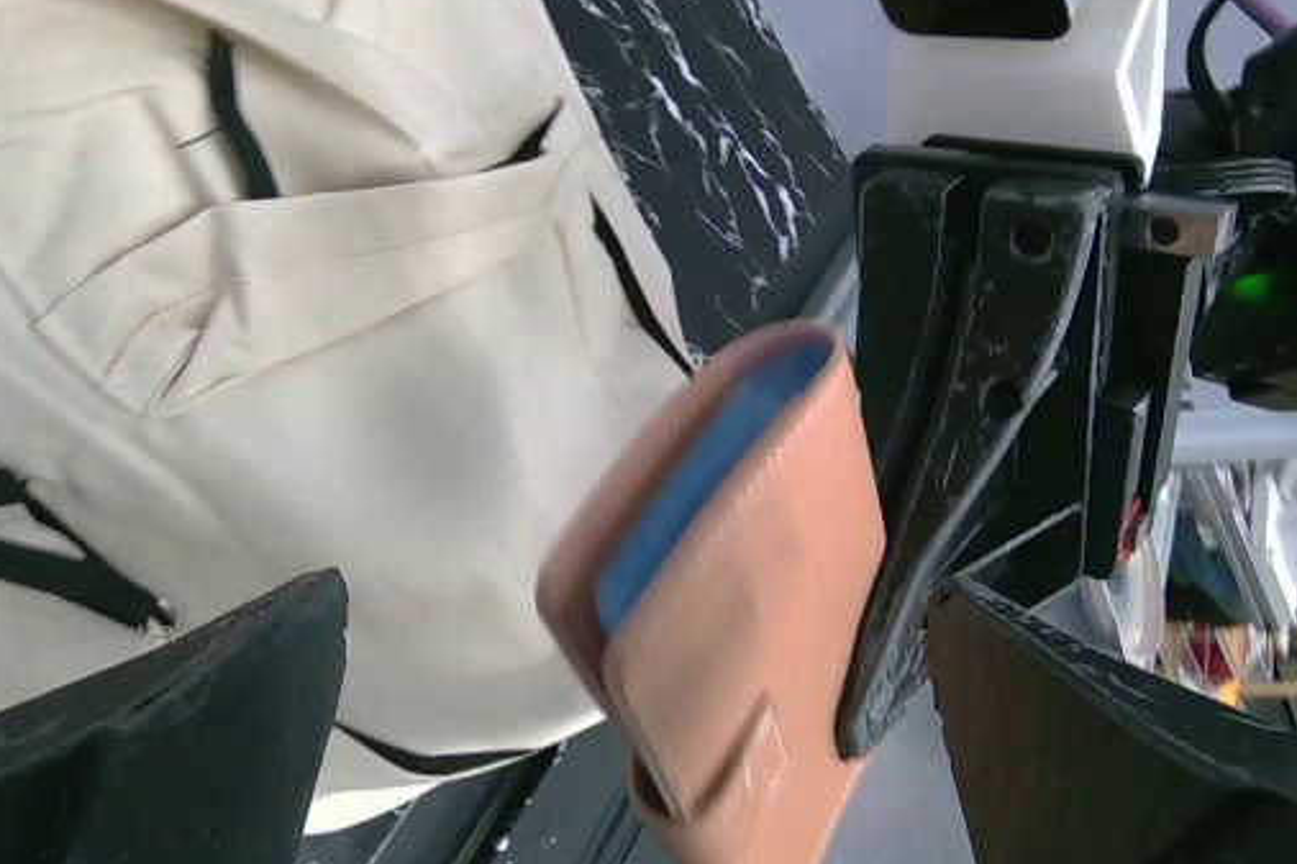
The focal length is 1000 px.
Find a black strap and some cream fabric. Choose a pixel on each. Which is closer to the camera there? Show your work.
Black strap: pixel (221, 55), depth ≈ 26.9 cm
Cream fabric: pixel (375, 370), depth ≈ 30.7 cm
Compare the depths: 26.9 < 30.7
Closer: black strap
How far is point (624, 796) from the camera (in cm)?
45.2
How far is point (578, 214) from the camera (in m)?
0.440
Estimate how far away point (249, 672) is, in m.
0.114
